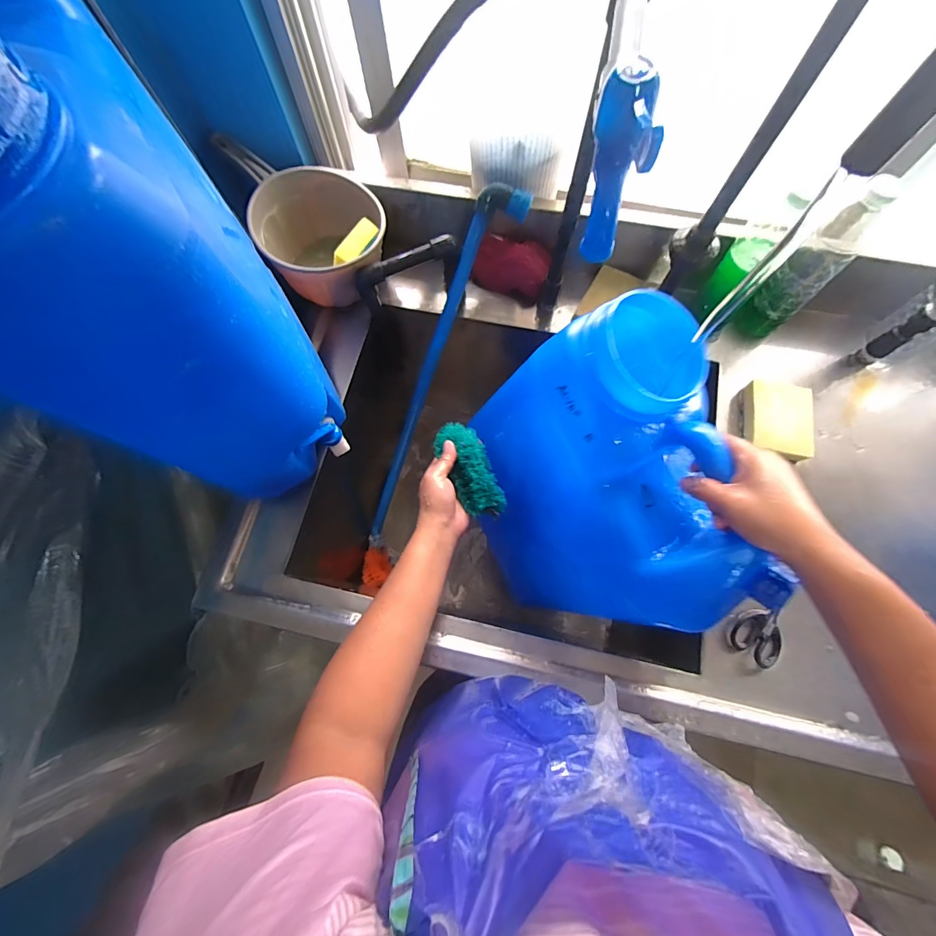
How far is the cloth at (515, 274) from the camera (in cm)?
61.2
